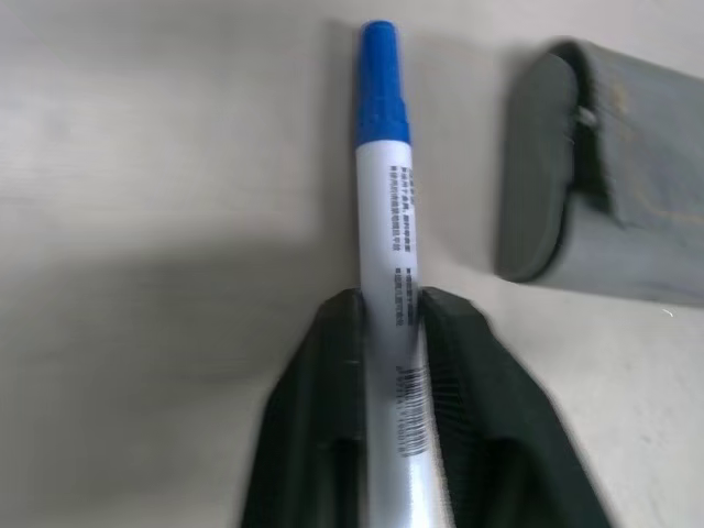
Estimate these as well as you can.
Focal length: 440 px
(1) Find the distance between point (246, 43) and the slim white blue-capped marker located at (387, 210). In cm, please. Just the number.
Solution: 5.4
(2) Say which is nearer to the lens: point (246, 43) or point (160, 481).
Solution: point (160, 481)
(3) I'd like to know the distance between point (98, 129) and point (160, 481). In cm, please. Just the number.
Solution: 7.5
